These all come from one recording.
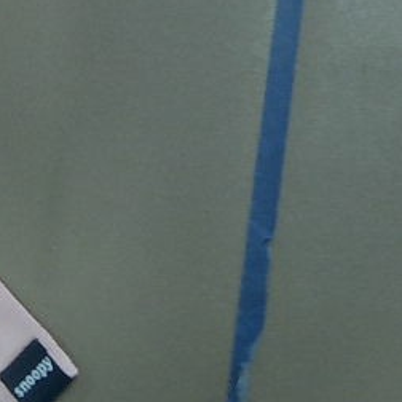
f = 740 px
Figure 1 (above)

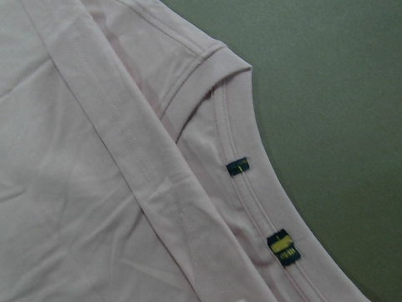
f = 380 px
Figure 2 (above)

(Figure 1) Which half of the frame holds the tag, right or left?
left

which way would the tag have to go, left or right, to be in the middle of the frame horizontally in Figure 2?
left

